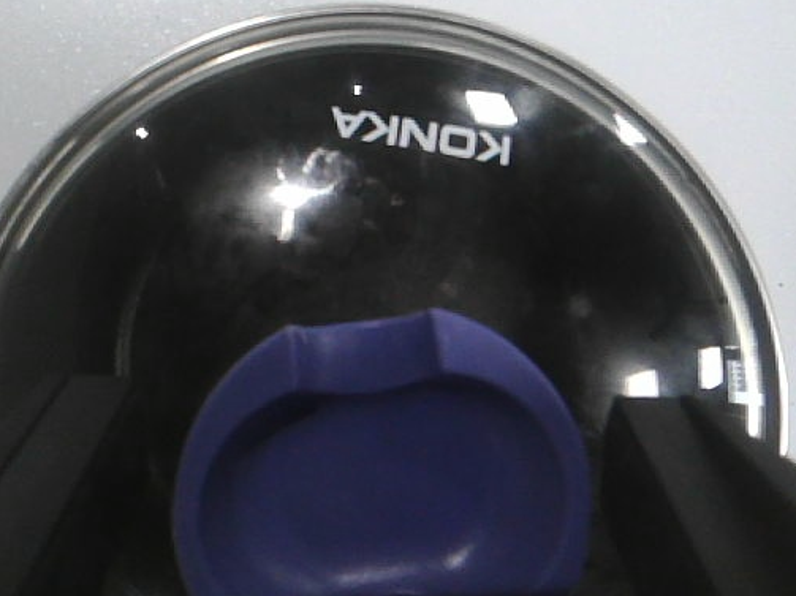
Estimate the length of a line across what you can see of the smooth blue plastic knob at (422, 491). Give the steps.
Physical size ≈ 6.0 cm
Edge pixels: (176, 491), (589, 491)
Size in the image = 589 − 176 = 413 px
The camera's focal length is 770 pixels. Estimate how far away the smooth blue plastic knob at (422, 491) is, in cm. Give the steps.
Distance from the camera = focal length × physical size / size in the image = 770 × 6.0 / 413 = 11.2 cm
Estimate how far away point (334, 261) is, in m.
0.156
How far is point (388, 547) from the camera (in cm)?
11.5
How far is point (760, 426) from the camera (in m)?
0.160
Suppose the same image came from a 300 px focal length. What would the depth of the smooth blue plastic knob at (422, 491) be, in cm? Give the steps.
Distance from the camera = focal length × physical size / size in the image = 300 × 6.0 / 413 = 4.4 cm
